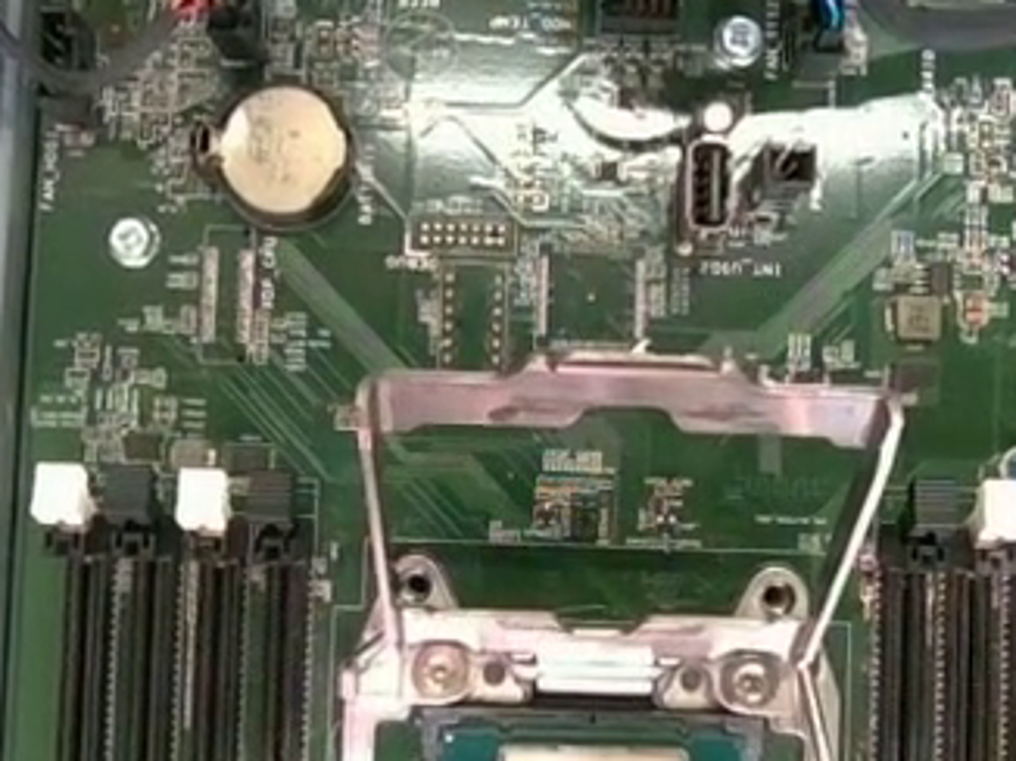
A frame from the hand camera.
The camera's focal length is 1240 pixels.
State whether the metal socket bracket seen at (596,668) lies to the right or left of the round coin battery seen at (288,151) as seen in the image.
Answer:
Right.
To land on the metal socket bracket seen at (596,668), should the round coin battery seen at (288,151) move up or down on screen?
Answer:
Down.
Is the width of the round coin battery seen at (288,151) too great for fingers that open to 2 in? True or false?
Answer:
False.
